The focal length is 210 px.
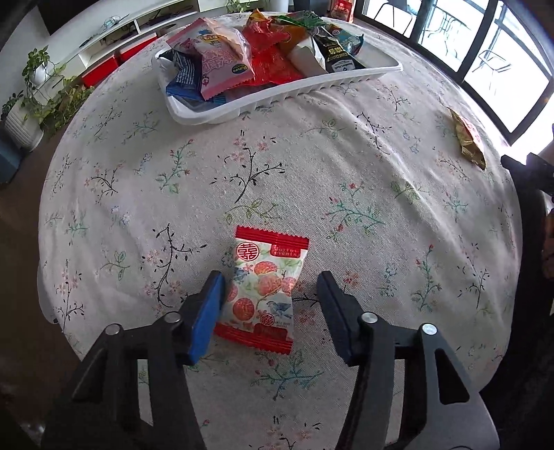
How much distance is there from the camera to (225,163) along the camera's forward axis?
6.24 inches

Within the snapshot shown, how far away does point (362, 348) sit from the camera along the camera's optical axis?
61 mm

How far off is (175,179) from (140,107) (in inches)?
5.30

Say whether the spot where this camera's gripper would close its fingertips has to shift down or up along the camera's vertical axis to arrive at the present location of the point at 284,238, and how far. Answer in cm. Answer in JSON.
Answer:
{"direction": "up", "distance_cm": 2.5}

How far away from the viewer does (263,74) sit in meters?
0.169

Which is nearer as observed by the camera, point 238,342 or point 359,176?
point 238,342

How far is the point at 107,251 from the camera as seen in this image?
0.134 meters

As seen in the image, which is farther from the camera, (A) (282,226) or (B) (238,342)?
(A) (282,226)

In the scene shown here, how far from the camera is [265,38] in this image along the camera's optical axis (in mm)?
153

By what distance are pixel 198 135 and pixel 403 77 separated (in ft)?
0.978

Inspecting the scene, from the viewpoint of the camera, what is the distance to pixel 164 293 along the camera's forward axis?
126 mm

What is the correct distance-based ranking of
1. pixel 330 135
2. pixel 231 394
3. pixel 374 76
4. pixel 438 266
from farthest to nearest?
pixel 374 76
pixel 330 135
pixel 438 266
pixel 231 394

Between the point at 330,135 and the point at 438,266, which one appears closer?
the point at 438,266

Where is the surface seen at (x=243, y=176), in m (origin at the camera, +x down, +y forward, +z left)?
(-0.034, 0.154, 0.020)

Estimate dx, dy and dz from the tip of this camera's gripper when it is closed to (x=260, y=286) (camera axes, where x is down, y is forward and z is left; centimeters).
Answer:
(0.0, -1.7, 0.5)

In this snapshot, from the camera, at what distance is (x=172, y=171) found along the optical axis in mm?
158

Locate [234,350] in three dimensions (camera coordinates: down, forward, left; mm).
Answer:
(78, 114, 22)

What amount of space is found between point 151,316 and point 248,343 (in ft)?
0.230

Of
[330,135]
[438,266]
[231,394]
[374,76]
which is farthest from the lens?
[374,76]

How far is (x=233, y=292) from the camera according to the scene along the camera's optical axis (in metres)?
0.112

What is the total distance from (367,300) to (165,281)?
134 mm

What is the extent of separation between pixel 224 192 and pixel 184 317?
3.75 inches

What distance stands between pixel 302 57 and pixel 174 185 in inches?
6.64

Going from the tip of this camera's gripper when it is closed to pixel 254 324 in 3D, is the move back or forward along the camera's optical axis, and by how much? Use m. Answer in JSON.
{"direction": "back", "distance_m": 0.024}

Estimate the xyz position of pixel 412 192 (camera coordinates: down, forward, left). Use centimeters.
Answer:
(-2.4, 14.8, -11.7)

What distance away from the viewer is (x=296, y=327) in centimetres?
11.9

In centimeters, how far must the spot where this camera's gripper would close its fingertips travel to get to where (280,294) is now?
2.0
